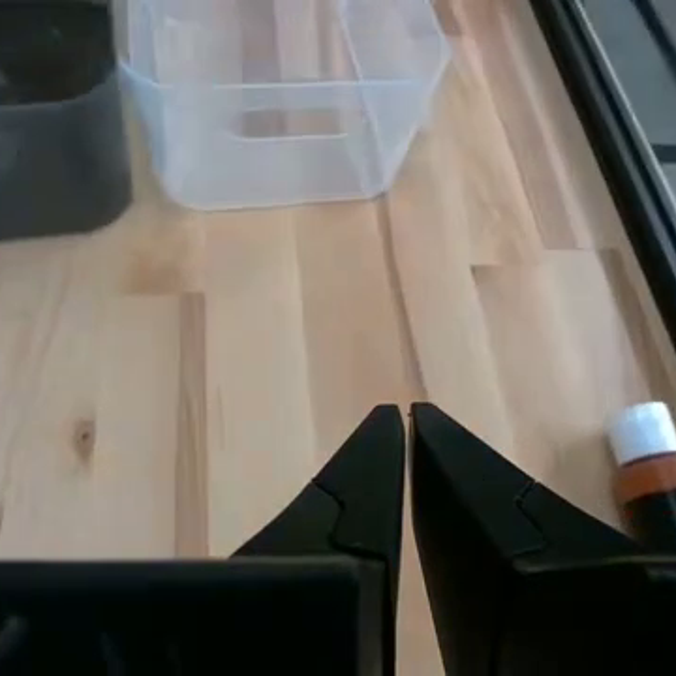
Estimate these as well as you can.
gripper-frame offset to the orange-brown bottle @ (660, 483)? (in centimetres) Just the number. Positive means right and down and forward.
(+10.7, +8.3, +10.6)

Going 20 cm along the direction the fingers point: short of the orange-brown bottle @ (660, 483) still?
No

